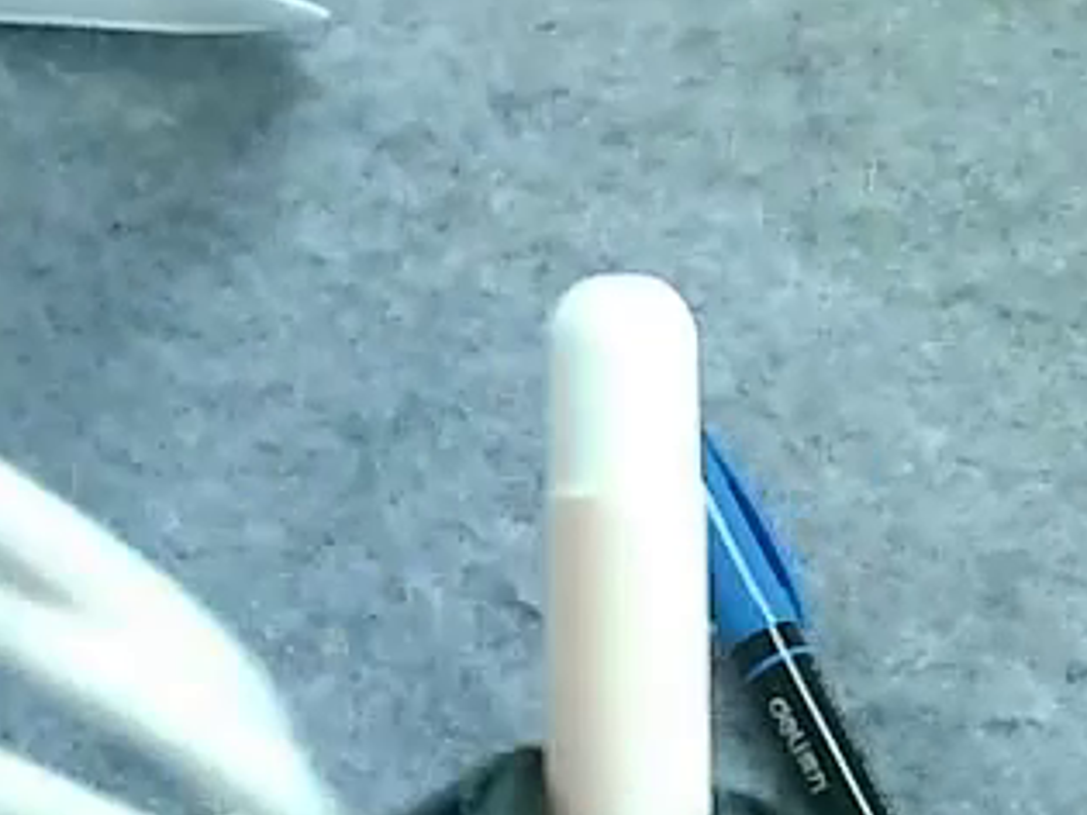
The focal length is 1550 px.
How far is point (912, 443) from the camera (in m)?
0.25
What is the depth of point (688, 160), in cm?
27.9
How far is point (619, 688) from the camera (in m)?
0.12
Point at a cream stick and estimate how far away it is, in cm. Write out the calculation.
Location: (619, 523)
Edge pixels: (554, 810), (709, 809)
Size in pixels = √((709 − 554)² + (810 − 809)²) = 155 px
Real size ≈ 1.2 cm
Depth = focal length × real size / size in pixels = 1550 × 1.2 / 155 = 12.0 cm
